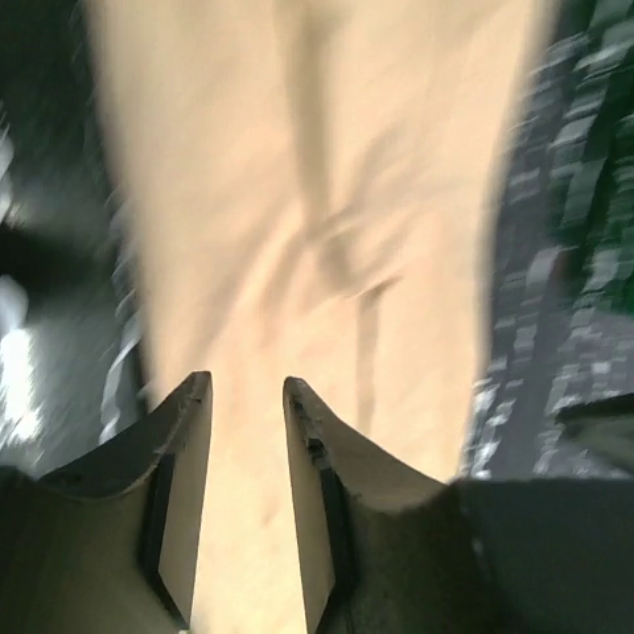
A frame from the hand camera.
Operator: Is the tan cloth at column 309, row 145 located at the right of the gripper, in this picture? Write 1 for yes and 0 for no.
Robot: 1
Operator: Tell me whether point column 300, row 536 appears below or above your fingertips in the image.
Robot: below
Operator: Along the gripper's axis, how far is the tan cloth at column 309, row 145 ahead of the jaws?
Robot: about 107 mm
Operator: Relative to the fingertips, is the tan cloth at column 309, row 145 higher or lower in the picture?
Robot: higher
